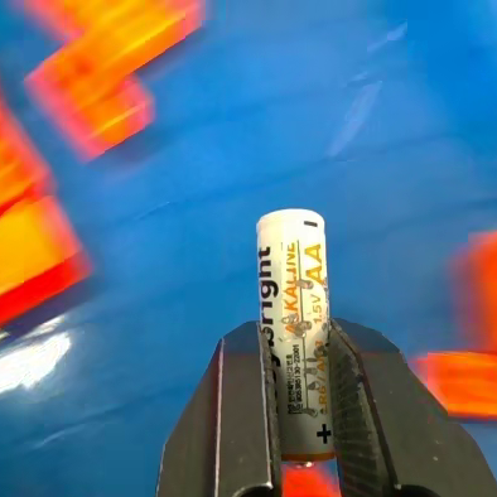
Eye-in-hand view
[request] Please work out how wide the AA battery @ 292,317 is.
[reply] 0.4 inches
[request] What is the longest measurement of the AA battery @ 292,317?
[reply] 1.9 inches
